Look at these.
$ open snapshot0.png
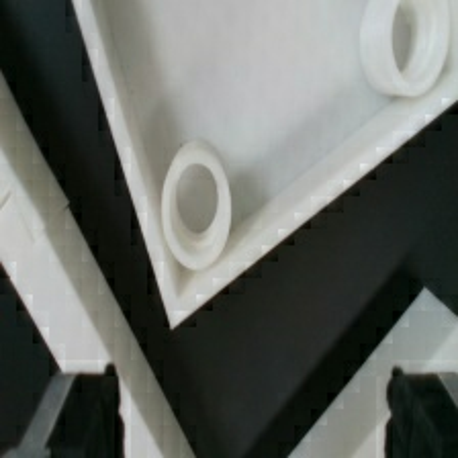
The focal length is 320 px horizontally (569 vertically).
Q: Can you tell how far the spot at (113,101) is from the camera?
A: 14.1cm
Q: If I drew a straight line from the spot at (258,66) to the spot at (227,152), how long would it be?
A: 3.0cm
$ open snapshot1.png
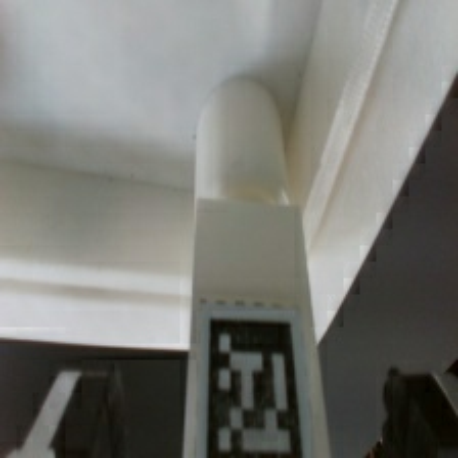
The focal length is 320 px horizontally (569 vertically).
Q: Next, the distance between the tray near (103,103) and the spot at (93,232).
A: 2.5cm
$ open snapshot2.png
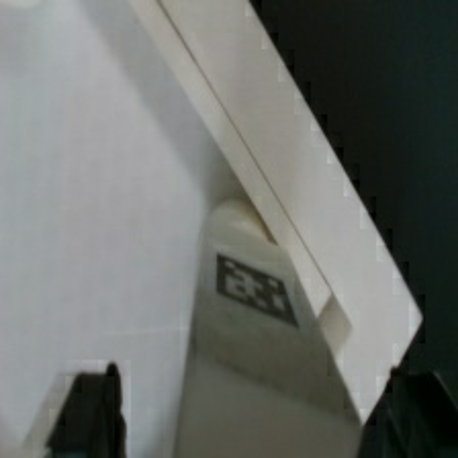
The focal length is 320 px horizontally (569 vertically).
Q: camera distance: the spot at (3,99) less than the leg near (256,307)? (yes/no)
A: No
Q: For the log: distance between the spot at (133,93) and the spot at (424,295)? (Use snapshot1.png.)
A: 17.3cm
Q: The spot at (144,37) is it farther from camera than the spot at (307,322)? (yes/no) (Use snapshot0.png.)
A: No
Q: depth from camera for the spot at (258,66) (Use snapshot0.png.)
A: 17.2cm
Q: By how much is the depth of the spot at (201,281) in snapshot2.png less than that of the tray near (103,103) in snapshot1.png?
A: 2.8cm
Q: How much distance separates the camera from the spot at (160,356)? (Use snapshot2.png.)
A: 14.4cm
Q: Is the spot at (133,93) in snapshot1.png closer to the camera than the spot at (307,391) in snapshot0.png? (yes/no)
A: Yes
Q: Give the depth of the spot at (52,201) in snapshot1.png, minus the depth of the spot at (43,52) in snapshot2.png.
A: -2.0cm
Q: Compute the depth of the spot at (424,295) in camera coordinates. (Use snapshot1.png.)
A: 18.9cm
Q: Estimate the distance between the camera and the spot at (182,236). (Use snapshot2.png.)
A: 13.9cm
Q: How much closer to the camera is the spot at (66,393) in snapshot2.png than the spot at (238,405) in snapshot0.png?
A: 12.8cm
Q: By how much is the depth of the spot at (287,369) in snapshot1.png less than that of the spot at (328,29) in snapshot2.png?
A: 7.2cm
